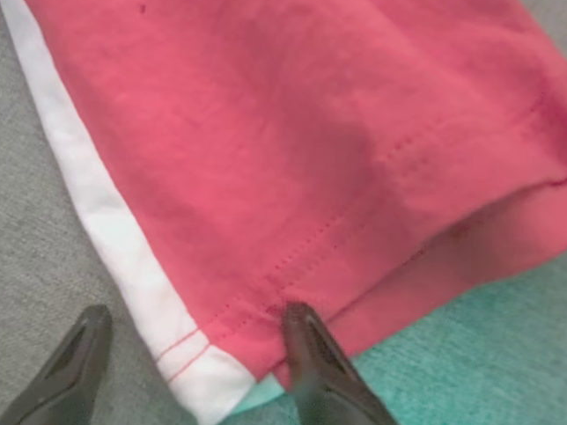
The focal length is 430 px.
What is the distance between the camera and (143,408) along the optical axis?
8.8 cm

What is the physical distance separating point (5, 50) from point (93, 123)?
0.041 meters

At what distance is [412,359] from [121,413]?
0.231ft

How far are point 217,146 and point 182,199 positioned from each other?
1.7 centimetres

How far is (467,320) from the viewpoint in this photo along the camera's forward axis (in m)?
0.115

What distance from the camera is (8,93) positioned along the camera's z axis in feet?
0.396

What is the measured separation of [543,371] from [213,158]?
0.313ft

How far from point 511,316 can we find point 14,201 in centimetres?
13.1

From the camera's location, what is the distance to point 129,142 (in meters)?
0.115

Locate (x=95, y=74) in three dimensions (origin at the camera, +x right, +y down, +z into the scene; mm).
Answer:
(-52, -39, 121)

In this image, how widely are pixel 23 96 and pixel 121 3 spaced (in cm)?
4.0

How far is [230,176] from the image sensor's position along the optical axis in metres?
0.113

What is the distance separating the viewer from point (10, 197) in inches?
4.27

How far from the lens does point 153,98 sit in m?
0.121

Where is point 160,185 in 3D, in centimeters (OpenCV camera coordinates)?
(-3.2, -0.7, 11.2)

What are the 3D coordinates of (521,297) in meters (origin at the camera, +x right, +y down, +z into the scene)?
(0.058, 0.022, 0.119)

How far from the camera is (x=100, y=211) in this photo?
0.108m

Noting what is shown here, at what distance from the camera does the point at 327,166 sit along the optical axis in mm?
111
